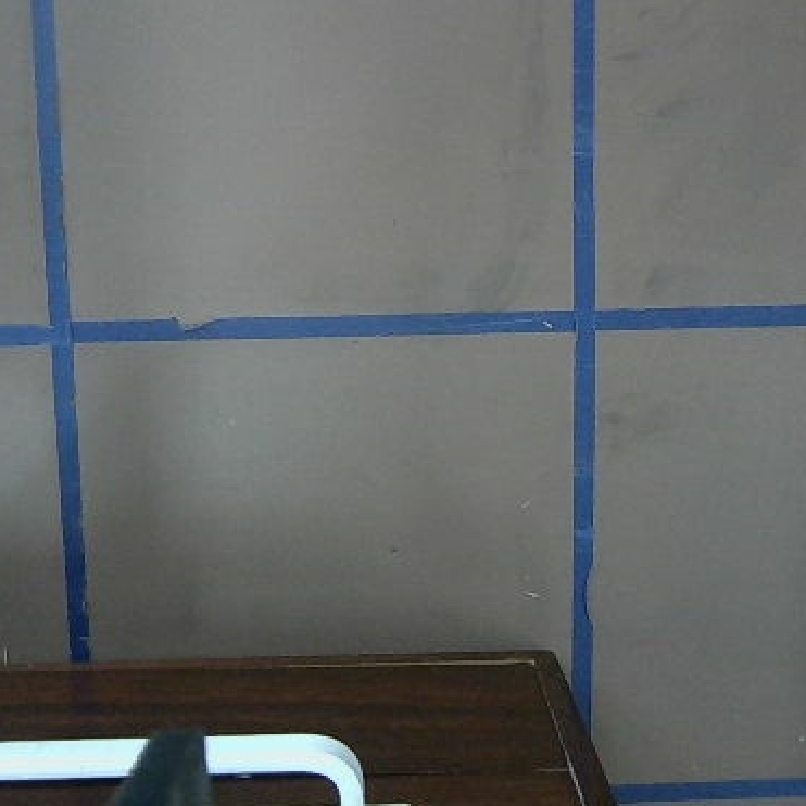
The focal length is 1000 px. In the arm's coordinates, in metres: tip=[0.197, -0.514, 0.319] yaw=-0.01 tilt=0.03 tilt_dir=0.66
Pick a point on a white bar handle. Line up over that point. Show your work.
White bar handle: at (242, 754)
Where the gripper would land: (445, 447)
Error right in the image ≈ -0.070 m
Error up in the image ≈ -0.072 m
Image right, in the arm's axes = (cos(yaw), sin(yaw)) = (cos(-0.01), sin(-0.01)) = (1.000, -0.010)
Image up, in the arm's axes = (-sin(yaw), cos(yaw)) = (0.010, 1.000)
Move = error right × image right + error up × image up = -0.070 × (1.000, -0.010) + (-0.072) × (0.010, 1.000) = (-0.071, -0.071) m
New position = tip + move = (0.197, -0.514) + (-0.071, -0.071) = (0.126, -0.585) m
Length of the move = √((-0.071)² + (-0.071)²) = 0.100 m
Lined up already (within 0.02 m)? 0.100 ≥ 0.02, so no
